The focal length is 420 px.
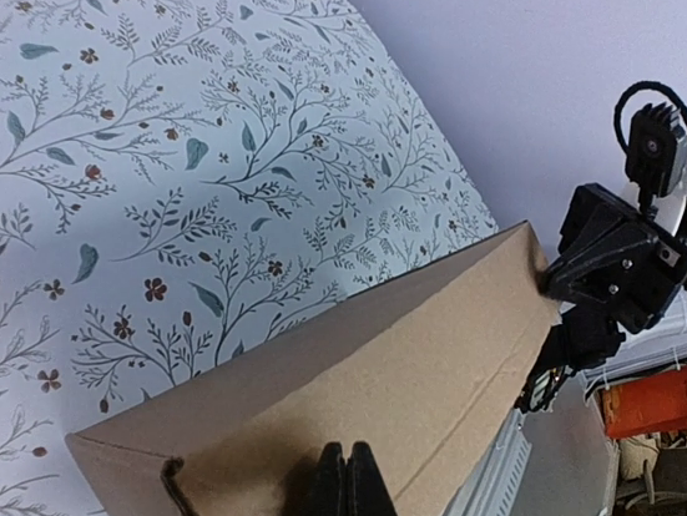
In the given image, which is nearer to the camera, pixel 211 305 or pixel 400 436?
pixel 400 436

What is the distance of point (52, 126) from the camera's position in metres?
0.241

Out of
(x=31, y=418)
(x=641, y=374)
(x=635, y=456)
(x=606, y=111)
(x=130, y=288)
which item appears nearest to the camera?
(x=31, y=418)

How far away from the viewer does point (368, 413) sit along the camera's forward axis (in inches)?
4.47

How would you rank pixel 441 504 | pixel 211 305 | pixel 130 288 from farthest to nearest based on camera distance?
pixel 211 305 → pixel 130 288 → pixel 441 504

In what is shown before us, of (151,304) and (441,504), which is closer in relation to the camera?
(441,504)

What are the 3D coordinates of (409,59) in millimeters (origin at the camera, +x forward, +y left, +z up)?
(694, -118, 353)

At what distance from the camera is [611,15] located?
19.16 inches

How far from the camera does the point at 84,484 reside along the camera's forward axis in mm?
188

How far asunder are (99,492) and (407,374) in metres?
0.171

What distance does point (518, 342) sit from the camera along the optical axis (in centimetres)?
18.9

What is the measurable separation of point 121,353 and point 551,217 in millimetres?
691

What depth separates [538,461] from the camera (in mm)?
523

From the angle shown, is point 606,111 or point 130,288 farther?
point 606,111

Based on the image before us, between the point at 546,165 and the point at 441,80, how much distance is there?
23.3 centimetres

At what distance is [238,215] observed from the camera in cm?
33.2

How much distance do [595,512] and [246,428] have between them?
878 mm

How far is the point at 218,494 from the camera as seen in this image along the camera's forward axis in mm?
77

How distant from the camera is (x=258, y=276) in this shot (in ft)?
1.072

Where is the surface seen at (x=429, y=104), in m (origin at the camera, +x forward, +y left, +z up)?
(0.714, -0.154, 0.274)

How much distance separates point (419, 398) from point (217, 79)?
13.71 inches

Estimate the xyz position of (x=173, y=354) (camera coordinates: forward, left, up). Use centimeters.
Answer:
(25.8, 11.0, -6.3)

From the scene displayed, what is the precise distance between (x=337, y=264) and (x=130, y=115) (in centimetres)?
22.2
